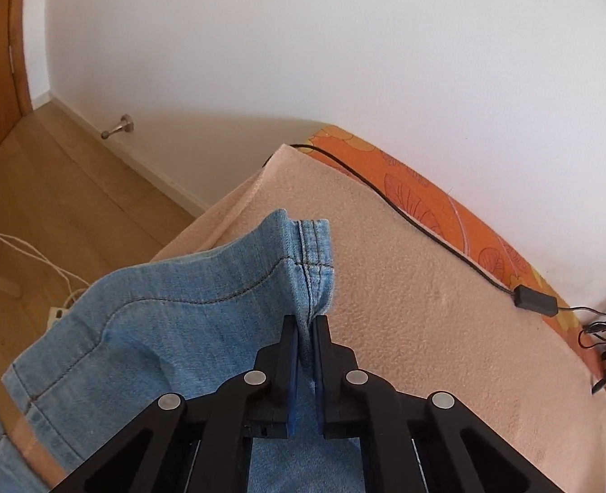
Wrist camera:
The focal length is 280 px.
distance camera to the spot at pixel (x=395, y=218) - 21.6 cm
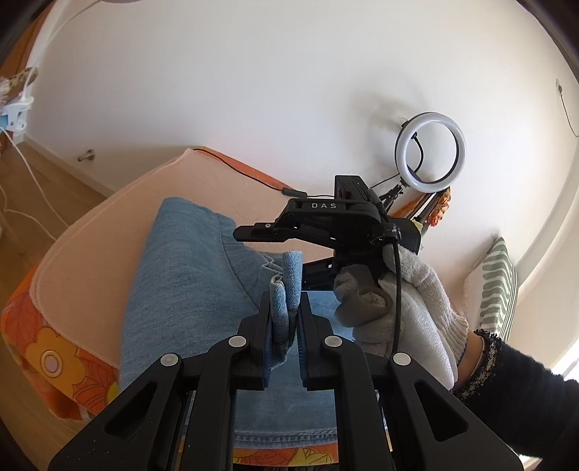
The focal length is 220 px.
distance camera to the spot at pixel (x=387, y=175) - 60.3 cm
